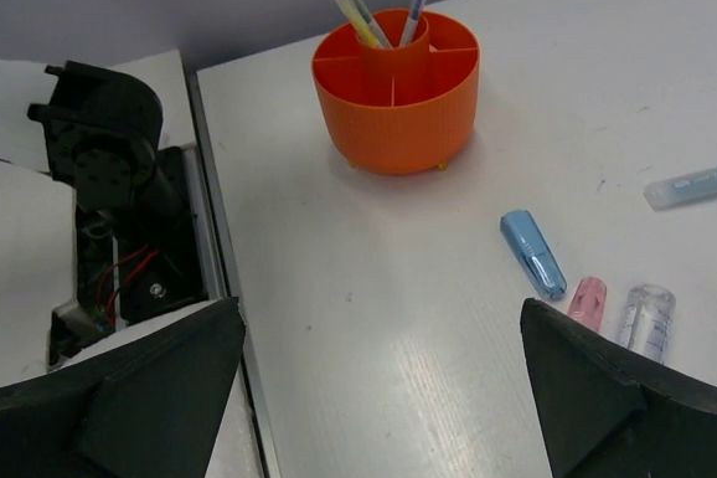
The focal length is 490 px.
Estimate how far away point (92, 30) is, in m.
0.576
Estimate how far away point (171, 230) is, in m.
0.432
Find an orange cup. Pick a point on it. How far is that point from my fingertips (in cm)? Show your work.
Where the fingertips would meet: pixel (379, 311), depth ~ 14.9 cm
Orange cup: pixel (378, 121), depth ~ 39.5 cm
Forward = object depth - fingertip depth = 39.5 - 14.9 = 24.6 cm
Right of the fingertips ~ -1.1 cm
Down from the fingertips ~ -12.2 cm
Straight-line distance = sqrt(forward**2 + right**2 + down**2) = sqrt(24.6**2 + (-1.1)**2 + (-12.2)**2) = 27.5 cm
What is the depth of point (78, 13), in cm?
55.7
